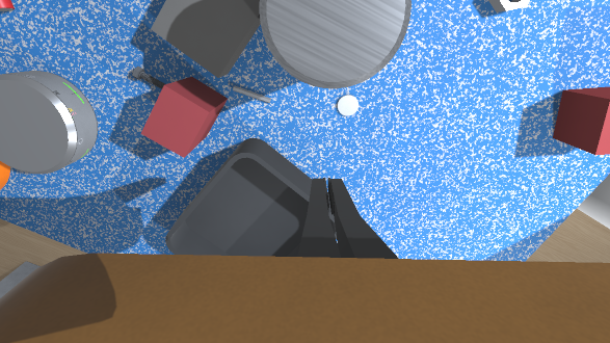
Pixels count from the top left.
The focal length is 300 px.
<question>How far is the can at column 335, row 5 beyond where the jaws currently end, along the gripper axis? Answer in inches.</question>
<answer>approximately 1.1 inches</answer>
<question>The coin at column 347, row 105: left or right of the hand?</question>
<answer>right</answer>
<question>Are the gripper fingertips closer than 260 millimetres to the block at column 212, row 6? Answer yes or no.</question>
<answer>yes</answer>
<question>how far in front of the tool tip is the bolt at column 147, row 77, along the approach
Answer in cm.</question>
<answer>approximately 13.1 centimetres</answer>
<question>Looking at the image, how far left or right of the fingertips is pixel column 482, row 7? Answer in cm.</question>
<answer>right 13.0 centimetres</answer>
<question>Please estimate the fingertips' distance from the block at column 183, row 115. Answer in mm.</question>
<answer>approximately 130 millimetres</answer>
